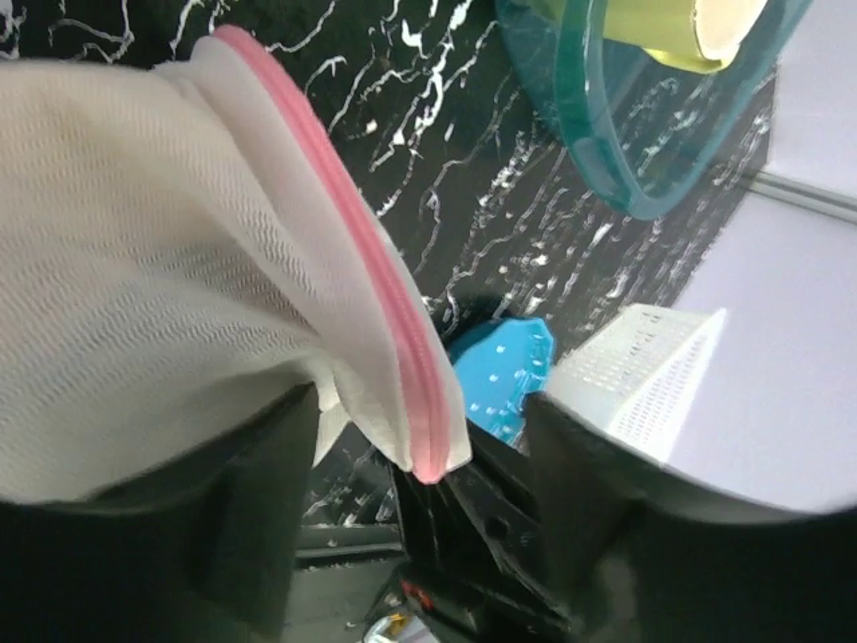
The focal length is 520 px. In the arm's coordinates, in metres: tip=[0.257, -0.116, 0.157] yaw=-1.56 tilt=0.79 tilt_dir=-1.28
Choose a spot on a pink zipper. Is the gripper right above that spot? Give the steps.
Pink zipper: pixel (426, 405)
Where the gripper would land: (196, 221)
Offset right in the picture ≈ -0.011 m (measured in the arm's xy plane; from this camera angle, the point appears right of the landing spot)
Offset up in the picture ≈ 0.013 m (measured in the arm's xy plane; from this camera angle, the point appears below the landing spot)
Picture right, in the arm's axes = (cos(yaw), sin(yaw)) = (cos(-1.56), sin(-1.56)) = (0.011, -1.000)
Picture up, in the arm's axes = (-sin(yaw), cos(yaw)) = (1.000, 0.011)
Move = offset right · picture right + offset up · picture up = -0.011 · (0.011, -1.000) + 0.013 · (1.000, 0.011) = (0.013, 0.011) m
Target = tip + move = (0.257, -0.116) + (0.013, 0.011) = (0.270, -0.105) m
Length of the move = √(0.013² + 0.011²) = 0.017 m
Lined up (within 0.02 m)? 0.017 < 0.02, so yes
